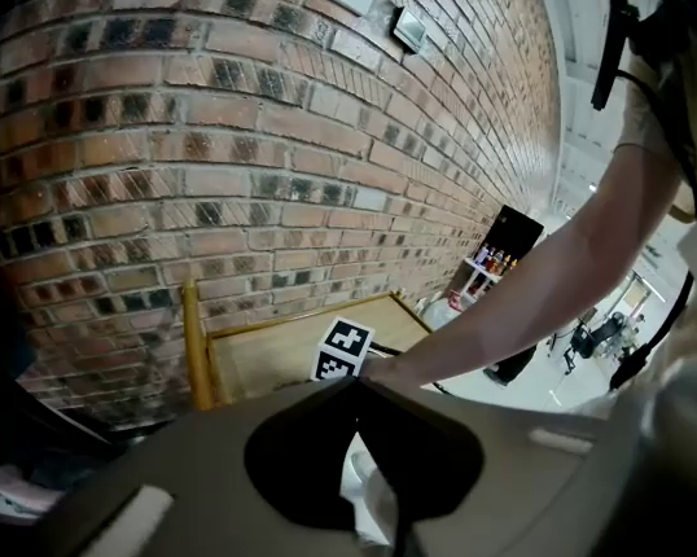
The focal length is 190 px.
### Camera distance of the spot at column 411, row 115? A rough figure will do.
Its depth is about 40 cm.

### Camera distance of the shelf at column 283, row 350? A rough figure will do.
Its depth is about 44 cm.

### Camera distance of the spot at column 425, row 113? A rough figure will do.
Its depth is about 42 cm.

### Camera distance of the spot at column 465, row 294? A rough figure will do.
Its depth is about 138 cm.

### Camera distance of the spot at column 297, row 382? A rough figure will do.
Its depth is about 39 cm.

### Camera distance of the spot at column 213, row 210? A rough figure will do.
Its depth is about 31 cm.

